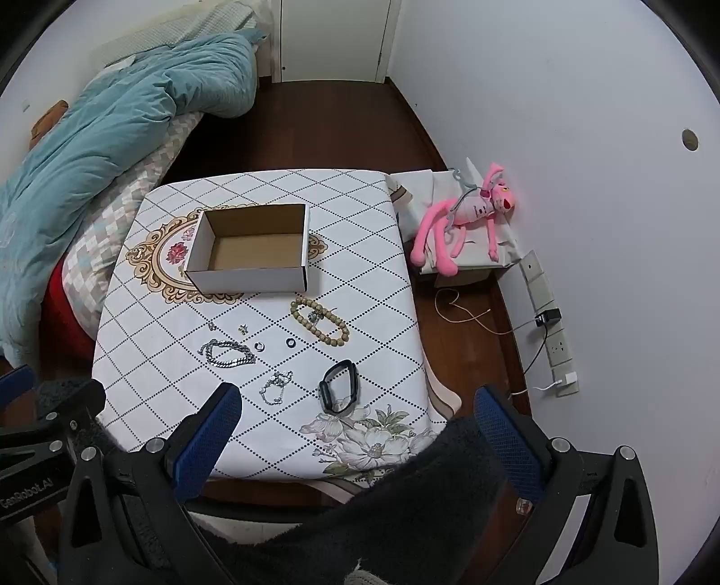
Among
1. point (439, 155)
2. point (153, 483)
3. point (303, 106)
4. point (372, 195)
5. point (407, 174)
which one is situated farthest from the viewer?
point (303, 106)

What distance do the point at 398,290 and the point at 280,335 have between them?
0.641ft

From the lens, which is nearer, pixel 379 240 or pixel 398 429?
pixel 398 429

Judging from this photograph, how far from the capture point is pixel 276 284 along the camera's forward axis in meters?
0.388

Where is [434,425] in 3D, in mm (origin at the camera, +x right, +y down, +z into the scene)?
(111, 174, 368)

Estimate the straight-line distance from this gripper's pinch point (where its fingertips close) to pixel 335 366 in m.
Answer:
0.242

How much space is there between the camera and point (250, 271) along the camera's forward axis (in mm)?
349

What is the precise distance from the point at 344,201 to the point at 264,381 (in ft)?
1.169

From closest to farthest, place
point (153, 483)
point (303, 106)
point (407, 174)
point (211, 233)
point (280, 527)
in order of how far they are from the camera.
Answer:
point (153, 483), point (280, 527), point (211, 233), point (407, 174), point (303, 106)

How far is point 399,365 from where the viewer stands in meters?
0.387

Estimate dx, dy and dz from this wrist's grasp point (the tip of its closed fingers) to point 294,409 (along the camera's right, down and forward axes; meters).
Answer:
(-0.086, 0.102, 0.217)

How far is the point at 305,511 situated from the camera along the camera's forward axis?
12.57 inches

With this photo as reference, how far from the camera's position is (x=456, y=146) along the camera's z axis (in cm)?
104.9

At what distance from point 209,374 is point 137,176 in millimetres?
568

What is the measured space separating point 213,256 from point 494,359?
2.943ft

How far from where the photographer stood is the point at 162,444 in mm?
62

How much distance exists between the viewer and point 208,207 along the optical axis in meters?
0.472

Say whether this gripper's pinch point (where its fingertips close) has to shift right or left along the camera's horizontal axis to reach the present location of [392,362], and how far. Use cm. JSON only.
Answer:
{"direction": "right", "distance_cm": 4.8}

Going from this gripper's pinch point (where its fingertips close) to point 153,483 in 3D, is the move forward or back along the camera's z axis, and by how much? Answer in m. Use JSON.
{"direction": "back", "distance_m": 0.083}

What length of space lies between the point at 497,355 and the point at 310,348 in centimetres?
75.6

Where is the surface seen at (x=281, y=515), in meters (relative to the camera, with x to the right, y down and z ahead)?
(-0.111, 0.304, 0.306)

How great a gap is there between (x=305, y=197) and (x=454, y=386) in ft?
2.310

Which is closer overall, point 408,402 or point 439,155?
point 408,402

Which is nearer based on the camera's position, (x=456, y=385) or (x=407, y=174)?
(x=456, y=385)

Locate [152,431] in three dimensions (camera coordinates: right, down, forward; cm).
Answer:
(-30.4, 18.6, 29.5)

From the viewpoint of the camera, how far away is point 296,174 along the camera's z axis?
0.531 metres

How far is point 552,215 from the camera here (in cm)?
59.9
